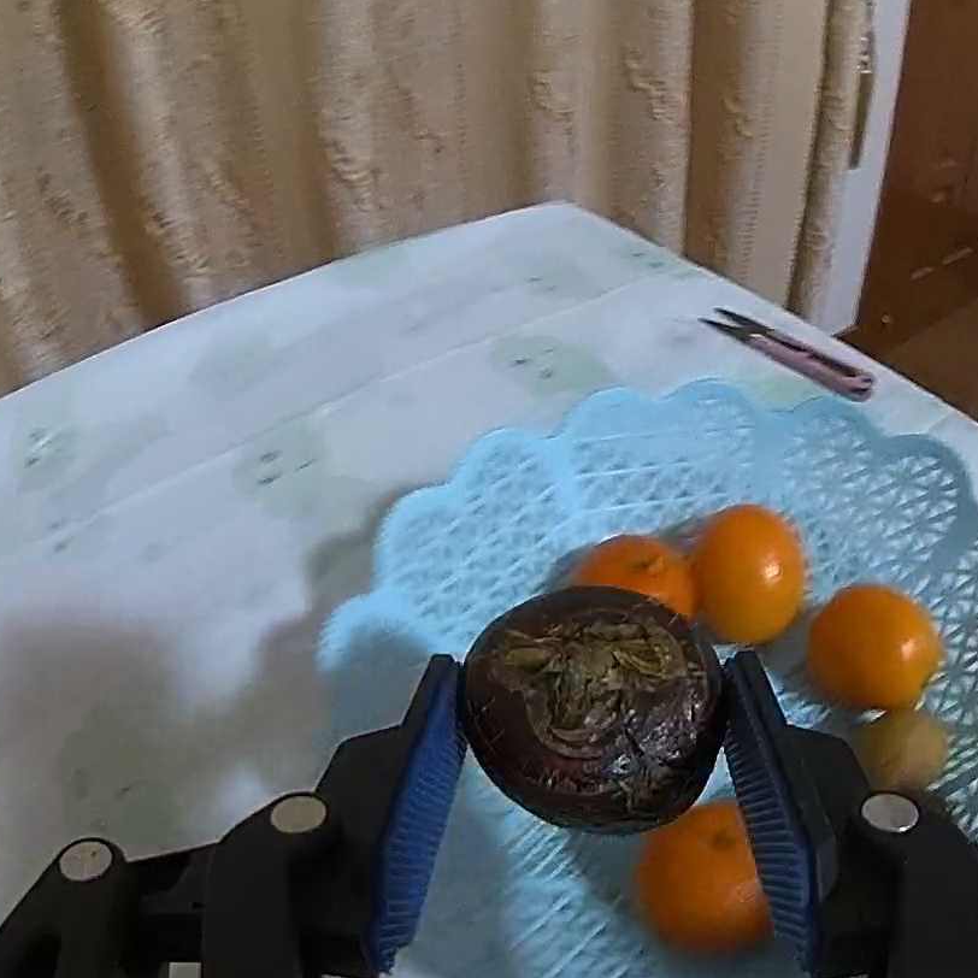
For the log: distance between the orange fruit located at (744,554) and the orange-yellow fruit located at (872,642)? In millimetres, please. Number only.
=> 47
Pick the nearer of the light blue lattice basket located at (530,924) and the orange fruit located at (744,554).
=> light blue lattice basket
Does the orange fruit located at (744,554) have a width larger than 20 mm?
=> yep
